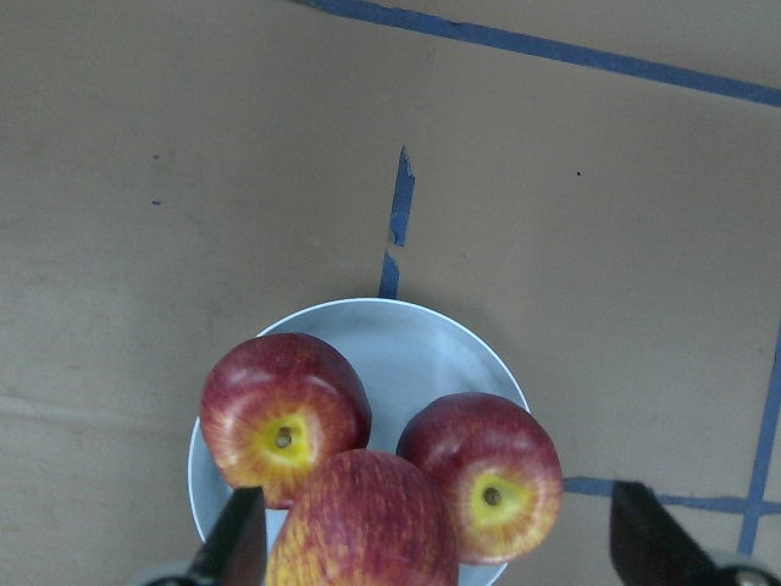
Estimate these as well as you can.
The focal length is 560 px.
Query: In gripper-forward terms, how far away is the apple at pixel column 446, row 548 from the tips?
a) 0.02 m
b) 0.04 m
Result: b
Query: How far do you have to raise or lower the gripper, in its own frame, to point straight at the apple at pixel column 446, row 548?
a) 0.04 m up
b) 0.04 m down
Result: b
